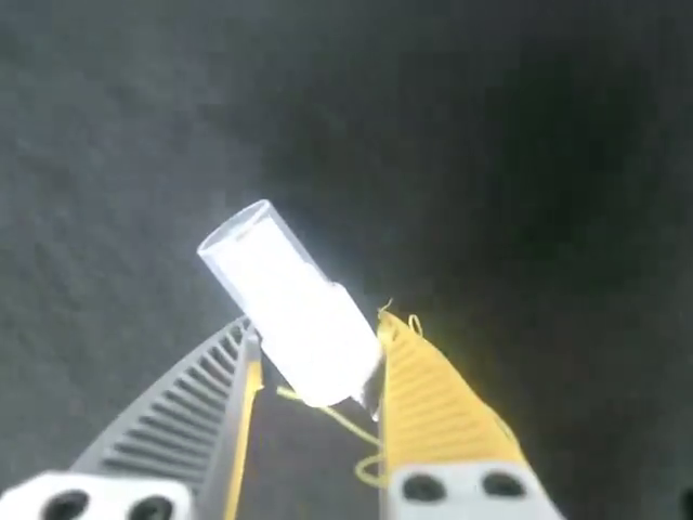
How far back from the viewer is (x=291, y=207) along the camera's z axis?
134mm

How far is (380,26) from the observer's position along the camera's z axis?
4.40 inches

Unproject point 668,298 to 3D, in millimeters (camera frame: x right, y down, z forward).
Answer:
(99, 12, 150)

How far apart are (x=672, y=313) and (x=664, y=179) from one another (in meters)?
0.046

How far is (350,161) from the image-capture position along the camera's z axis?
128mm

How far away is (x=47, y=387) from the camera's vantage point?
0.162 metres

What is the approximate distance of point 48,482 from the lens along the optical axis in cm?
7.2

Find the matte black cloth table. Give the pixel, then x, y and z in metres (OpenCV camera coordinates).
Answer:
(520, 130), at (0.045, -0.033, 0.126)

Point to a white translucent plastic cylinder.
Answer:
(284, 294)

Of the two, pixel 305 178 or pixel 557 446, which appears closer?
pixel 305 178

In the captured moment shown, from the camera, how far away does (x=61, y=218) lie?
0.133 m

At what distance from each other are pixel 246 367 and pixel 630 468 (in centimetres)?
16.3

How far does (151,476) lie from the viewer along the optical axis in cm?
8.0

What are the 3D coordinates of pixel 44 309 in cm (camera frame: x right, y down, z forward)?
(-9.0, 1.5, 14.7)

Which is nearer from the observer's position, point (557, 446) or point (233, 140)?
point (233, 140)

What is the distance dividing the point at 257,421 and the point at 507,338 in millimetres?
89

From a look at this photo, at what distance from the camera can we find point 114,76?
11.5 cm
